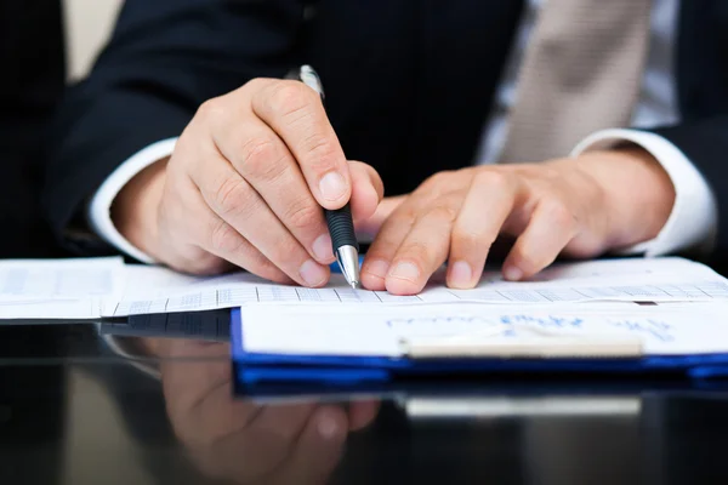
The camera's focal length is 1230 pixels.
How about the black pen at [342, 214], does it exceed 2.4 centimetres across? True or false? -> false
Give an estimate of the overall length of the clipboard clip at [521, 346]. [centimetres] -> 11.1 centimetres, roughly.
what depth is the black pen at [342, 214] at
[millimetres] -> The camera is 687 millimetres from the black pen at [342, 214].
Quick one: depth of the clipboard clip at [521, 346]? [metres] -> Close to 0.567 metres.
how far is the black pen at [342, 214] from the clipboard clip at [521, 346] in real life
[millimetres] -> Looks like 160 millimetres.
